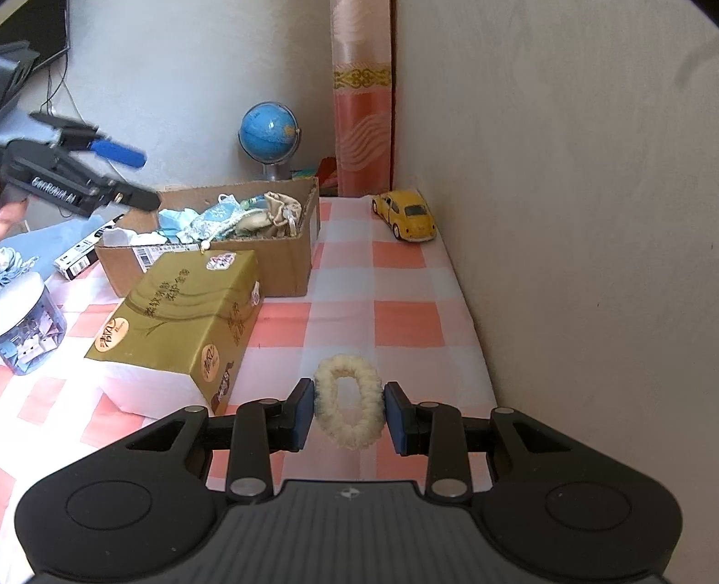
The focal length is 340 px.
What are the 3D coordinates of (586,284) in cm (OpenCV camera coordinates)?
(10.6, -0.5, 13.4)

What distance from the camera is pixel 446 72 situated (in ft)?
1.077

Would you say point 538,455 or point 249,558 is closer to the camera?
point 249,558

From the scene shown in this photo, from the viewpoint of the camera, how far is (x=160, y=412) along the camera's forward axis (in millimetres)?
191

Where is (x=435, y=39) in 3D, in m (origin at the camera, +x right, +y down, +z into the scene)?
(0.102, -0.334, 0.351)

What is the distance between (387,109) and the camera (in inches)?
30.46

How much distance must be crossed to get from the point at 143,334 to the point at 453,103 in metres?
0.358

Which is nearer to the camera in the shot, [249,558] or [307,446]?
[249,558]

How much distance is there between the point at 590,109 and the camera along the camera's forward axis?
11.3 cm

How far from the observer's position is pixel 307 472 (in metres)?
0.177

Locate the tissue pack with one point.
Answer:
(179,316)

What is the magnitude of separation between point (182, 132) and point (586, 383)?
4.715ft

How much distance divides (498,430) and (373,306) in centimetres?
22.4

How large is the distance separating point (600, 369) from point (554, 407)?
0.044 metres

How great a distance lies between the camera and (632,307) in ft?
0.334

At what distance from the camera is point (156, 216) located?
38.9cm

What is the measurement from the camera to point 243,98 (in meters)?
1.064

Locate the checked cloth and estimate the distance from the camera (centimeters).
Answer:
(408, 316), 28.6 centimeters

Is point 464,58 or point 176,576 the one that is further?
point 464,58
